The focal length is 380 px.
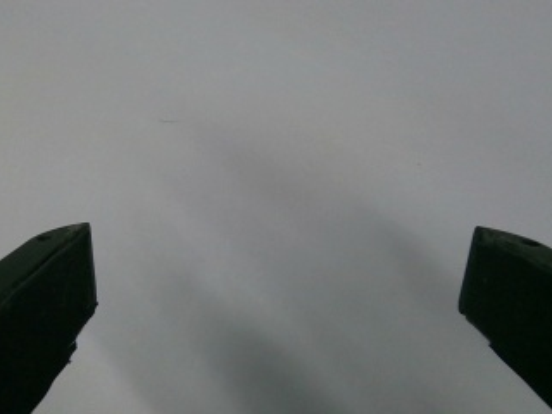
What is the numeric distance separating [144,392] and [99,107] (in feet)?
0.446

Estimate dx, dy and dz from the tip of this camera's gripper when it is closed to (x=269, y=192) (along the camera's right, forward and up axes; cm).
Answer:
(0.0, 5.0, 1.5)

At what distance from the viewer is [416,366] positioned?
130 millimetres

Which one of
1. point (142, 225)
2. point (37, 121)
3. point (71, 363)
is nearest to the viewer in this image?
point (71, 363)

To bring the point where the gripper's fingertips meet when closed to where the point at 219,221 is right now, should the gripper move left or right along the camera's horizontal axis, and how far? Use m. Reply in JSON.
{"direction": "left", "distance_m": 0.021}

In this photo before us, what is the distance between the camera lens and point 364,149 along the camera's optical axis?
17.8cm

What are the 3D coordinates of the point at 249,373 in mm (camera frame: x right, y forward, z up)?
(-9, 125, -56)

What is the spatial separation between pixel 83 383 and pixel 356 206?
12.3cm

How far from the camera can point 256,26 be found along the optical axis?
21.7 centimetres

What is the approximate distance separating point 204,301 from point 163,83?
0.118 metres

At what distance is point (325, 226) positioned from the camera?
15.6cm

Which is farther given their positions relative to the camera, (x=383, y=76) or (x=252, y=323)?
(x=383, y=76)

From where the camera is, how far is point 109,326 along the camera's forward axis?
13.0cm

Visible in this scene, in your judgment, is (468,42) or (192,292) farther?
(468,42)

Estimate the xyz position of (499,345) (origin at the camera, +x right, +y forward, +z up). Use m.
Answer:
(0.048, 0.085, -0.030)

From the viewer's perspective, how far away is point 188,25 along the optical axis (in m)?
0.216

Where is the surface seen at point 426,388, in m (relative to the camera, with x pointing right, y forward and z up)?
(0.049, 0.127, -0.060)

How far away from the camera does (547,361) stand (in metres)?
0.075

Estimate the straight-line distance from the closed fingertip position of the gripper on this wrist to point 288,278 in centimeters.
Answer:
3.7

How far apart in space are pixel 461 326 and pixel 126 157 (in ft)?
0.499

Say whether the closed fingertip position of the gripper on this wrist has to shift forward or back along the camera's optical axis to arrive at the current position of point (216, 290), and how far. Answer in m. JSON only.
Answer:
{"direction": "forward", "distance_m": 0.027}

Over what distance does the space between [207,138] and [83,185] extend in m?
0.060

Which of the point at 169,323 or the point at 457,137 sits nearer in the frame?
the point at 169,323

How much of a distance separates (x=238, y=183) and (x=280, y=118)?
0.140 ft

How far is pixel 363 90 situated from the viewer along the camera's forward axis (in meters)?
0.196

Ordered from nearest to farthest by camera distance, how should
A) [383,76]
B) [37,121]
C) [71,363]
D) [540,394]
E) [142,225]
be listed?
[540,394] → [71,363] → [142,225] → [37,121] → [383,76]

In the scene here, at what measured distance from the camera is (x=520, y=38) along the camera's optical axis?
0.733 ft
